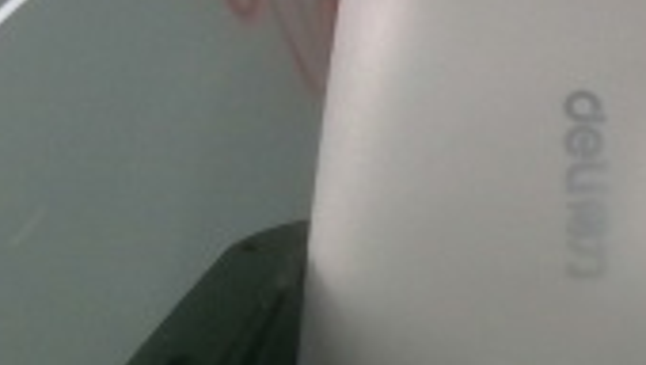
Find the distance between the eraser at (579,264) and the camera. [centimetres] About 8.1 centimetres.
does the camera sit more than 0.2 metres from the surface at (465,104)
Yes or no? No.
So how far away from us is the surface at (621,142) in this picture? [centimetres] About 8.4 centimetres.
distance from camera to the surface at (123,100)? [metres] About 0.473 metres.
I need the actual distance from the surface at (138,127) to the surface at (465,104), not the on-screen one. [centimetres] About 40.1 centimetres.
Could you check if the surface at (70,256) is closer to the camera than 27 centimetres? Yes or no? No.
